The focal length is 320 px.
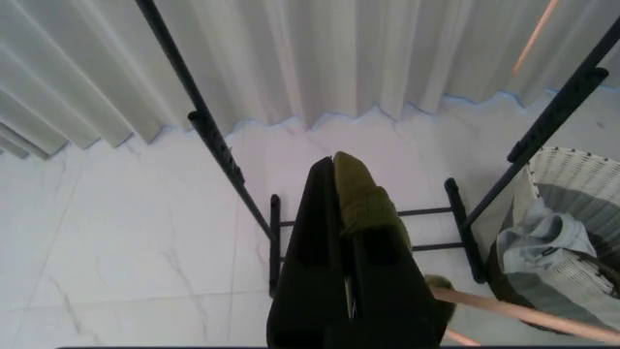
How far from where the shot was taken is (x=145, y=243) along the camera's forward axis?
1.269 meters

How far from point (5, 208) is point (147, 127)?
2.422ft

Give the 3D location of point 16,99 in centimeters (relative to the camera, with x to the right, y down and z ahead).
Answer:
(-119.7, -31.7, 125.9)

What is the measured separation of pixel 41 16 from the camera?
0.989 m

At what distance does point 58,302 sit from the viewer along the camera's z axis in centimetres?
117.6

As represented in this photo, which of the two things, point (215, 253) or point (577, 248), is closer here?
point (577, 248)

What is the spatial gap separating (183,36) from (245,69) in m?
0.252

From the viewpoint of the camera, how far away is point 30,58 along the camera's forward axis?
3.651 feet

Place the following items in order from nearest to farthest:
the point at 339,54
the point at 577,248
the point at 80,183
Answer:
the point at 577,248 → the point at 339,54 → the point at 80,183

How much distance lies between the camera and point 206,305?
112.6 centimetres

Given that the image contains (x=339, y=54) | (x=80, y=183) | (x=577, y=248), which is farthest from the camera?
(x=80, y=183)

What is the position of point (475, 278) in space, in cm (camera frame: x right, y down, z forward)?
(57.6, 35.5, 107.8)

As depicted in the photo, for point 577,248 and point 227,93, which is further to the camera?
point 227,93

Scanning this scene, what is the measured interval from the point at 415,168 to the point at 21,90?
164.4 cm

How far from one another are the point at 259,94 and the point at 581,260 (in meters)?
1.176

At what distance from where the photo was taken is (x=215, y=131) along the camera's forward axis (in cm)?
66.0

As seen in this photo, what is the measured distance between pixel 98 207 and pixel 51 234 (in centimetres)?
20.9

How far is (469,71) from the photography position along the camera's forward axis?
1.317 metres

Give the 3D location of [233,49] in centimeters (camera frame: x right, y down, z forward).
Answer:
(-28.5, -48.0, 117.7)

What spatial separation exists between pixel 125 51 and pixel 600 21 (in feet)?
5.647

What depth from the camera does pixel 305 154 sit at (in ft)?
4.650

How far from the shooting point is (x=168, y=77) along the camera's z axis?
1255 millimetres

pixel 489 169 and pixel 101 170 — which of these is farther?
pixel 101 170
